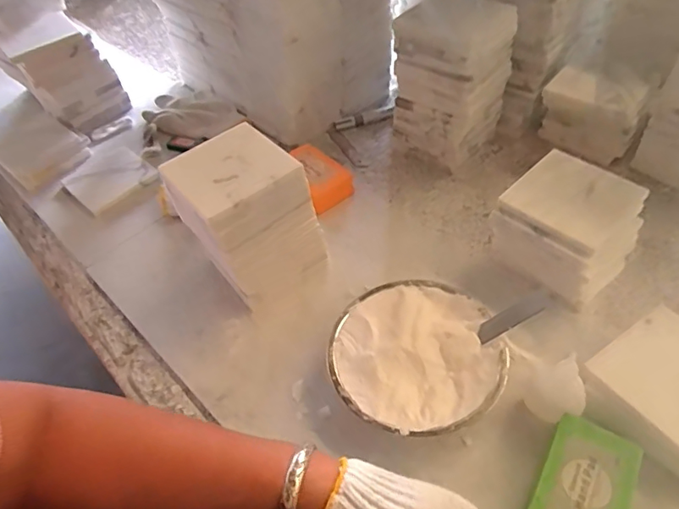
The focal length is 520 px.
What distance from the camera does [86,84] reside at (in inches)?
30.79

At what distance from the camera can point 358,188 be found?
2.219 ft

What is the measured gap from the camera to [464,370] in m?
0.443

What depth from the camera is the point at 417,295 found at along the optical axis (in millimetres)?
482

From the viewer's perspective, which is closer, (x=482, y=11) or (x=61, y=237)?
(x=482, y=11)

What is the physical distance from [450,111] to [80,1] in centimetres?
104.0

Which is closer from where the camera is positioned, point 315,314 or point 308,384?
point 308,384

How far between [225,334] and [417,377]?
20.4cm

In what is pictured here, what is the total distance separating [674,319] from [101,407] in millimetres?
451

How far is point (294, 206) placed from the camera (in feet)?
1.647

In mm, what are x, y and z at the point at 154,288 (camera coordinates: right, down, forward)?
(-212, 39, 590)

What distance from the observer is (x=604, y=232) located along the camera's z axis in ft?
1.515

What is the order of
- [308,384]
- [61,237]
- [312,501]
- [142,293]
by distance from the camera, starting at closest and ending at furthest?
[312,501]
[308,384]
[142,293]
[61,237]

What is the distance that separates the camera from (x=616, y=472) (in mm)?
375

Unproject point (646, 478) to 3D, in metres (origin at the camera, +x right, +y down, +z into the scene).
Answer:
(0.236, 0.173, 0.396)

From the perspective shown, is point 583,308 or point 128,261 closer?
point 583,308

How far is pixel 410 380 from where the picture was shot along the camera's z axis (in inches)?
17.02

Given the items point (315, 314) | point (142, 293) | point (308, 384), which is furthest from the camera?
point (142, 293)

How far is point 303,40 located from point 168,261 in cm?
32.4

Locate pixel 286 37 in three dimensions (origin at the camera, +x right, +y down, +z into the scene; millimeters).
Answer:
(-66, -270, 640)

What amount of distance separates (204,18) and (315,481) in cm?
65.7

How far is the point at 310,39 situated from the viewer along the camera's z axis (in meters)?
0.660

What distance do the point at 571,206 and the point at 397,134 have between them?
28.7cm
